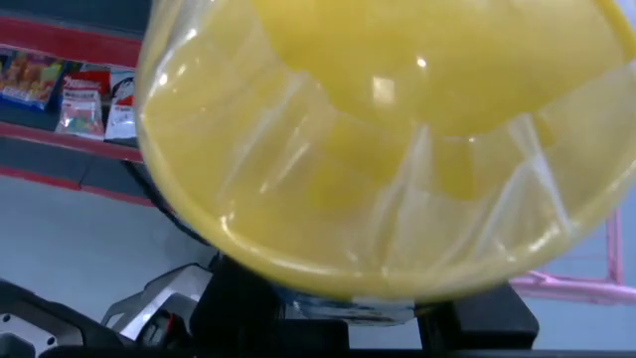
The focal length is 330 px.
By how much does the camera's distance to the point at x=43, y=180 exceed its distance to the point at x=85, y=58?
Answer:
82 centimetres
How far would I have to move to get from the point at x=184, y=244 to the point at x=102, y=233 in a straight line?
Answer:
32 centimetres
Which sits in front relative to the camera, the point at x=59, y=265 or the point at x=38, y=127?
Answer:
The point at x=38, y=127
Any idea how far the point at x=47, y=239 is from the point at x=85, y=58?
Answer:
115 centimetres
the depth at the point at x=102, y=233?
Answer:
121 centimetres
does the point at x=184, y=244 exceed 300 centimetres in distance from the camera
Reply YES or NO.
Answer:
NO
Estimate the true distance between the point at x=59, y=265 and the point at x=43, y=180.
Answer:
32 centimetres
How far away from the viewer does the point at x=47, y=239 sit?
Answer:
122 centimetres
